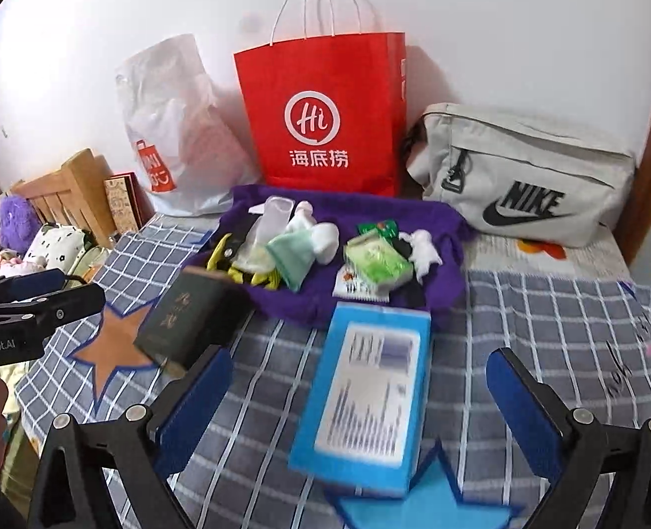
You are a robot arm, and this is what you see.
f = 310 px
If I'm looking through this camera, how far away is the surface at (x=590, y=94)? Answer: Depth: 302 mm.
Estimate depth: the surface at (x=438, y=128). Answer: Maybe 369 mm.
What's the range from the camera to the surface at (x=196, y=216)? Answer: That's 542 mm.
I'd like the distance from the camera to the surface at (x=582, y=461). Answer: About 41 mm.
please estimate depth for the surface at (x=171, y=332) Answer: It's about 281 mm away.
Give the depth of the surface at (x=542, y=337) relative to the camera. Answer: Estimated at 274 mm.
